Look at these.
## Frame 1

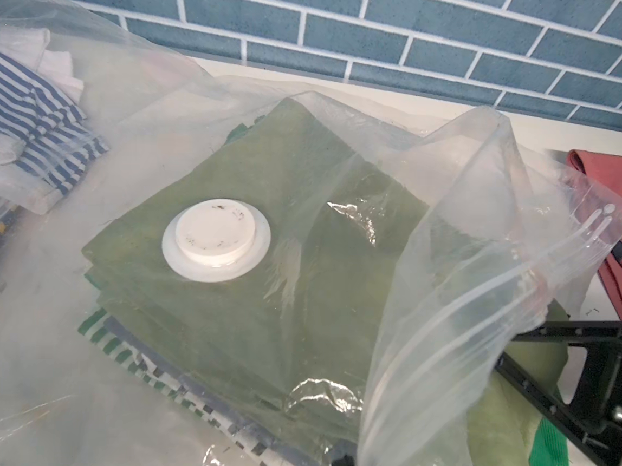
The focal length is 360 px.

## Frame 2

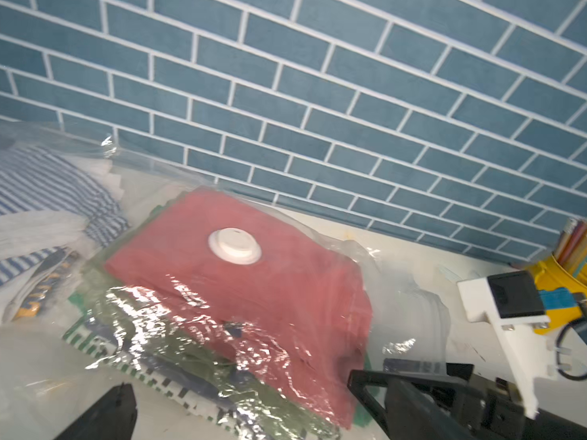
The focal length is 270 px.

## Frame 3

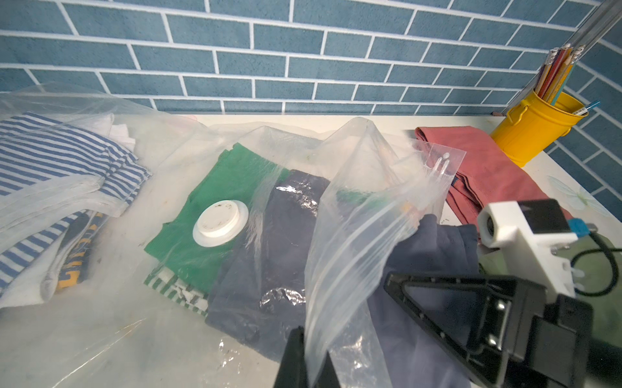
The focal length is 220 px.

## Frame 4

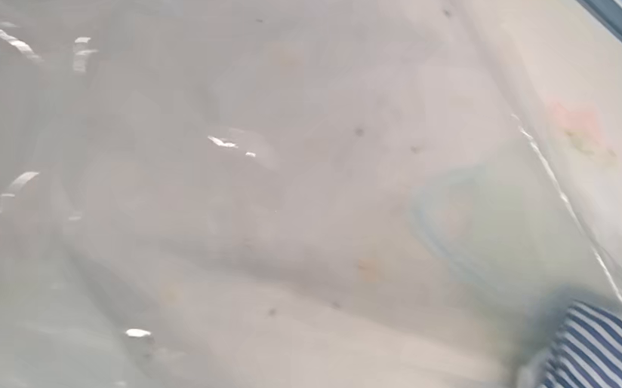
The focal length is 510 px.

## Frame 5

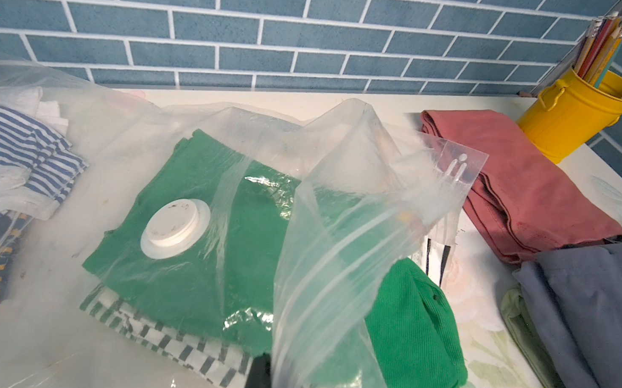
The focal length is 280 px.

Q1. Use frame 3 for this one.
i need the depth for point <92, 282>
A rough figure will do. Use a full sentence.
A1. Point <92, 282> appears at a camera distance of 23 centimeters.

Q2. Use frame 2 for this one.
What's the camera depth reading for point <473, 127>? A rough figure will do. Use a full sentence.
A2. The estimated depth of point <473, 127> from the camera is 48 centimeters.

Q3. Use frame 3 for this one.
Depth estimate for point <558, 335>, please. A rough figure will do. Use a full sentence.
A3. Point <558, 335> sits 12 centimeters from the camera.

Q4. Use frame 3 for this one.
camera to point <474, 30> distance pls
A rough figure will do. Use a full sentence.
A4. Relative to the camera, point <474, 30> sits at a depth of 42 centimeters.

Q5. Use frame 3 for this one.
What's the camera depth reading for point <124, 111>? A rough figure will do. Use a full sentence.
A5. From the lens, point <124, 111> is about 37 centimeters away.

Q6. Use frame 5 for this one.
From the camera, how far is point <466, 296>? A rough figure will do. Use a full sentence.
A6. The distance from the camera to point <466, 296> comes out to 33 centimeters.

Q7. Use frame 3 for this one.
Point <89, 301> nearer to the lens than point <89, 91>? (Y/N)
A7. Y

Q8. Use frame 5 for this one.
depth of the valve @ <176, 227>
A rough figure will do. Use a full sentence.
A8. The distance from the camera to the valve @ <176, 227> is 23 centimeters.

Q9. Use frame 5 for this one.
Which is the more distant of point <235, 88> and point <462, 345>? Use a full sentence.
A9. Of the two, point <235, 88> and point <462, 345>, the farther is point <235, 88>.

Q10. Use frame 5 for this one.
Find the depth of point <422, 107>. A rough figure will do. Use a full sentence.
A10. The z-distance from the camera to point <422, 107> is 54 centimeters.

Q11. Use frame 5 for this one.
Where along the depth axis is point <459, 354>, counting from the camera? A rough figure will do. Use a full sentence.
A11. Point <459, 354> is at a depth of 25 centimeters.

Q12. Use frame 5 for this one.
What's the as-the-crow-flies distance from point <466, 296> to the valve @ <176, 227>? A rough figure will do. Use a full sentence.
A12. A straight line from point <466, 296> to the valve @ <176, 227> would be 31 centimeters long.

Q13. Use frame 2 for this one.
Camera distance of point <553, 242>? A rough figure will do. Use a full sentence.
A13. Seen from the camera, point <553, 242> lies at a depth of 67 centimeters.

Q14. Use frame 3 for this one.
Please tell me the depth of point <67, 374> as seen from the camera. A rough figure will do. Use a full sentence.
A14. Point <67, 374> has a depth from the camera of 19 centimeters.

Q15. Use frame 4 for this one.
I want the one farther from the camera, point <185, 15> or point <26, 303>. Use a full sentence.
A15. Between point <185, 15> and point <26, 303>, the greater distance from the camera belongs to point <185, 15>.

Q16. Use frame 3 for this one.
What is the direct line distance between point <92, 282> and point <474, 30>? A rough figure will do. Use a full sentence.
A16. A string stretched from point <92, 282> to point <474, 30> would measure 70 centimeters.

